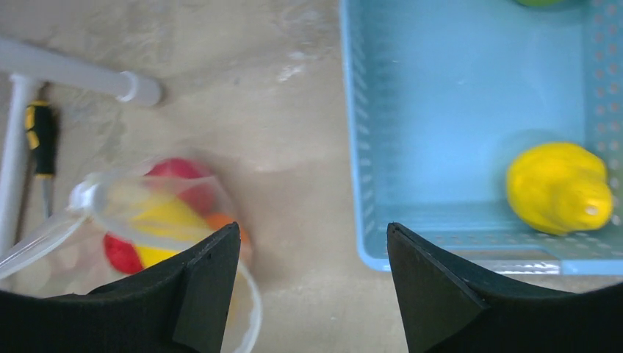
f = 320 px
- L/R offset from the jaws to the yellow fruit: 7.2 inches right
- distance, fingertips to the bag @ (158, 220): 6.9 inches
